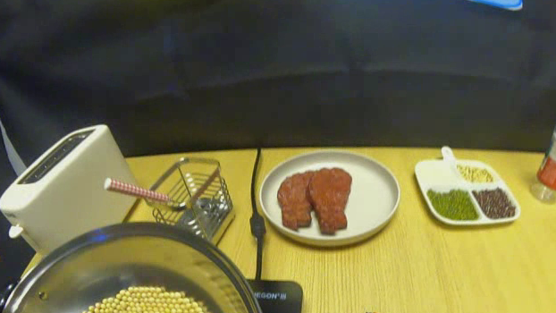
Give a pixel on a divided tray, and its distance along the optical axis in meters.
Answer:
(466, 194), 0.369 meters

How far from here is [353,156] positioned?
48.0 centimetres

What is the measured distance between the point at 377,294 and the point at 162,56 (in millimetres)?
558

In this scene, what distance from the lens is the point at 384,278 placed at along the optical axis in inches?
11.23

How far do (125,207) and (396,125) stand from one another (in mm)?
509

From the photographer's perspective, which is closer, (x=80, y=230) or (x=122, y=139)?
(x=80, y=230)

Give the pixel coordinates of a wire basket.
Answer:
(189, 194)

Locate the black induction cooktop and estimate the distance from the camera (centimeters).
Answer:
(279,300), 21.8 centimeters

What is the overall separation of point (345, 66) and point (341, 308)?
41.8 centimetres

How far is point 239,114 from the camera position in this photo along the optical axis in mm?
552

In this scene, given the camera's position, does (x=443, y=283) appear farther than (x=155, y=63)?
No

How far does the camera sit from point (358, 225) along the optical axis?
364mm

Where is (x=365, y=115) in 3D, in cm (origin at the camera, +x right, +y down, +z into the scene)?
(15.9, -9.0, 51.3)

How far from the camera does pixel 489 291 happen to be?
0.231 m

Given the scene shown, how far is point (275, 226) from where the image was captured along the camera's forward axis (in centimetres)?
36.2

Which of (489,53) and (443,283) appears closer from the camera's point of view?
(443,283)

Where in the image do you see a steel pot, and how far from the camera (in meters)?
(77, 296), 0.203 meters

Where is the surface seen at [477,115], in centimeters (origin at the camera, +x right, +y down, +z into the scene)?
(38.1, -10.9, 45.8)

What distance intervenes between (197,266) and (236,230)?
0.180 m

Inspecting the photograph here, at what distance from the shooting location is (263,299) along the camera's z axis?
0.220 meters

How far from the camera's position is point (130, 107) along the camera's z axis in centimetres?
52.8
